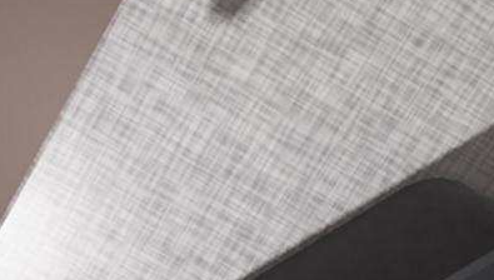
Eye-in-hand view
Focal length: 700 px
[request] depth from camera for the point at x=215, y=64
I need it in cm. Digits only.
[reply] 28.9
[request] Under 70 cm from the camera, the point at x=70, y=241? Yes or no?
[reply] yes
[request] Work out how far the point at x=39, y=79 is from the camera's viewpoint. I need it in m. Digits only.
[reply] 0.935
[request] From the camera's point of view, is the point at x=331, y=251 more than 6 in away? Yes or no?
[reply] yes
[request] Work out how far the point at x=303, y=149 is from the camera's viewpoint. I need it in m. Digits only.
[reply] 0.300
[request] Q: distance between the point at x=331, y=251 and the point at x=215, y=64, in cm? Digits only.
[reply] 8.9
